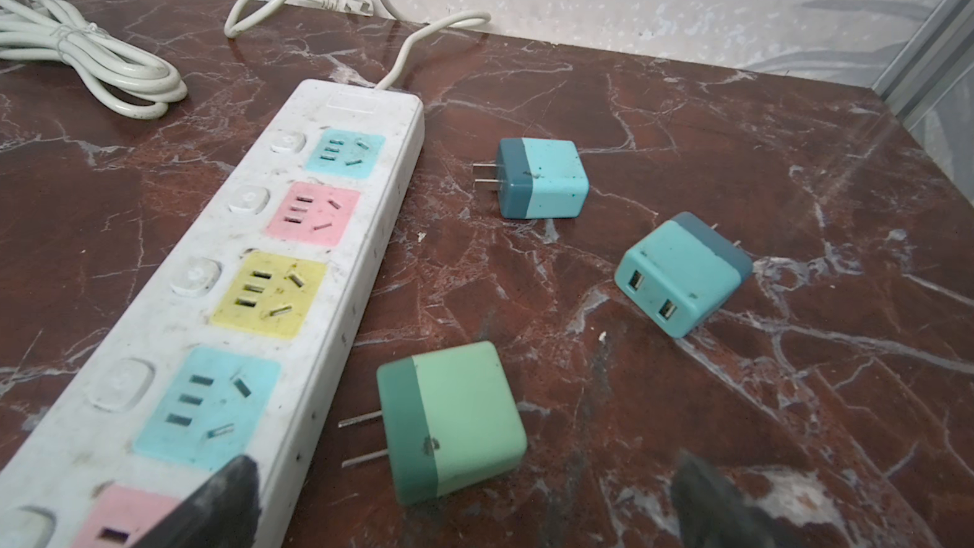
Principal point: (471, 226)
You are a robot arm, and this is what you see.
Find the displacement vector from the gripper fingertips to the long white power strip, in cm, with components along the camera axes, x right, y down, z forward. (-8.4, -0.6, 4.8)
